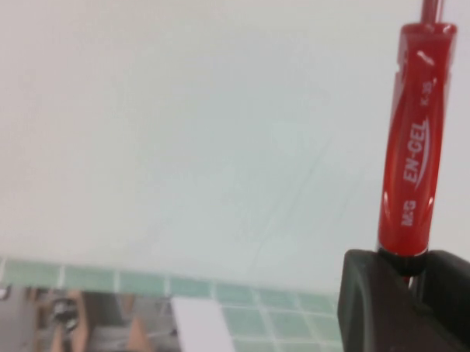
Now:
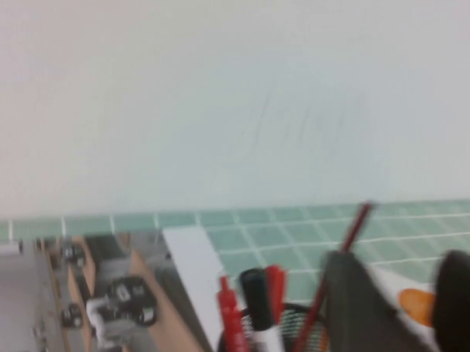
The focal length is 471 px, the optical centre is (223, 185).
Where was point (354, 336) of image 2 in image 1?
on the gripper
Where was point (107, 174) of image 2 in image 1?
[123, 223]
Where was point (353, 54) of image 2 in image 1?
hidden
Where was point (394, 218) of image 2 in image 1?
hidden
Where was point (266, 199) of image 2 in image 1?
[293, 281]
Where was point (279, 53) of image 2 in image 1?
[339, 123]
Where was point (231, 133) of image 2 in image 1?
[268, 201]
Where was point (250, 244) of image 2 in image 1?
[270, 333]
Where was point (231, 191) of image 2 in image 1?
[256, 266]
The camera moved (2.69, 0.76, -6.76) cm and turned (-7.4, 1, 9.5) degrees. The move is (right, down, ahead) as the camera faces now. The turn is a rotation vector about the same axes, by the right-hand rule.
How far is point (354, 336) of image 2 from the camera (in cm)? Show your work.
Match in image 1: it moves with the camera, so can't triangulate
Depth ≈ 7.3 cm
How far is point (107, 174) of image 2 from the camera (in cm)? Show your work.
Match in image 1: (123, 223)
Lens distortion: small
Corrected for the turn = (123, 223) rotated by (7.4, -1, -9.5) degrees = (117, 179)
Shift in x = 117 - 107 = 10 px
Pixels from centre = 117 - 223 = -106 px
Depth = (focal length · move right - pixels from centre · move ahead) / shift = (471 · 2.69 - (-106) · (-6.76)) / 10 = (1266.99 - 716.56) / 10 = 550.43 / 10 = 55.0 cm
